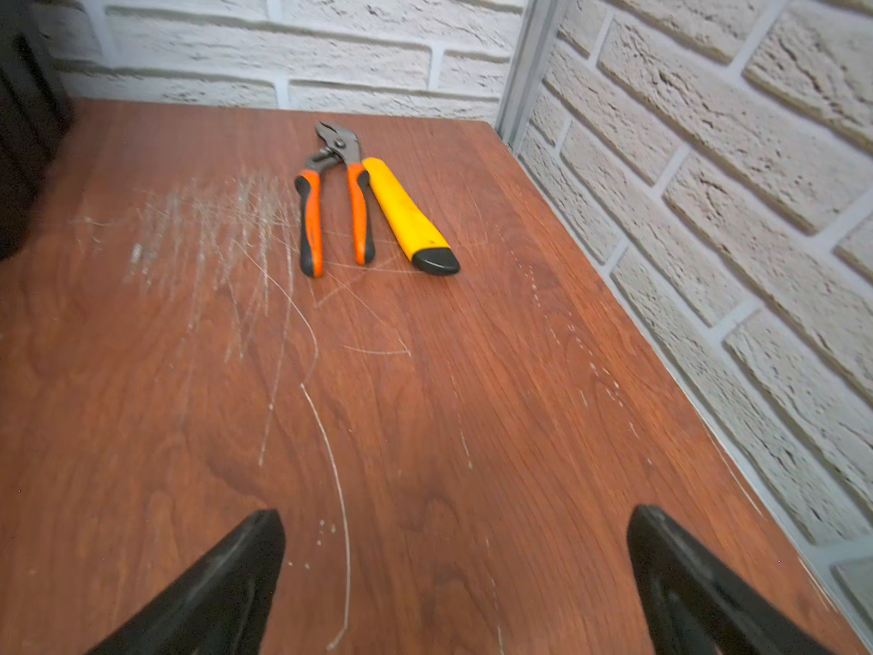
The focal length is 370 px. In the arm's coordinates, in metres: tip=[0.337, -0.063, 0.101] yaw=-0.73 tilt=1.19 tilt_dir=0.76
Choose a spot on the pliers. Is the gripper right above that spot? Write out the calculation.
Pliers: pixel (310, 227)
Where the gripper would land: (419, 590)
Offset right in the picture ~ -0.097 m
Offset up in the picture ~ 0.195 m
Picture right, in the arm's axes = (cos(yaw), sin(yaw)) = (cos(-0.73), sin(-0.73)) = (0.745, -0.667)
Picture up, in the arm's axes = (-sin(yaw), cos(yaw)) = (0.667, 0.745)
Move = offset right * picture right + offset up * picture up = -0.097 * (0.745, -0.667) + 0.195 * (0.667, 0.745) = (0.058, 0.210) m
Target = tip + move = (0.337, -0.063) + (0.058, 0.210) = (0.395, 0.147) m
Length of the move = sqrt(0.058**2 + 0.210**2) = 0.218 m
Lined up (within 0.02 m)? 0.218 >= 0.02, so no
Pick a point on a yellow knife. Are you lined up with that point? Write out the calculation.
Yellow knife: pixel (405, 218)
Where the gripper would land: (419, 590)
Offset right in the picture ~ -0.033 m
Offset up in the picture ~ 0.232 m
Picture right, in the arm's axes = (cos(yaw), sin(yaw)) = (cos(-0.73), sin(-0.73)) = (0.745, -0.667)
Picture up, in the arm's axes = (-sin(yaw), cos(yaw)) = (0.667, 0.745)
Move = offset right * picture right + offset up * picture up = -0.033 * (0.745, -0.667) + 0.232 * (0.667, 0.745) = (0.130, 0.195) m
Target = tip + move = (0.337, -0.063) + (0.130, 0.195) = (0.467, 0.132) m
Length of the move = sqrt(0.130**2 + 0.195**2) = 0.234 m
Lined up (within 0.02 m)? 0.234 >= 0.02, so no
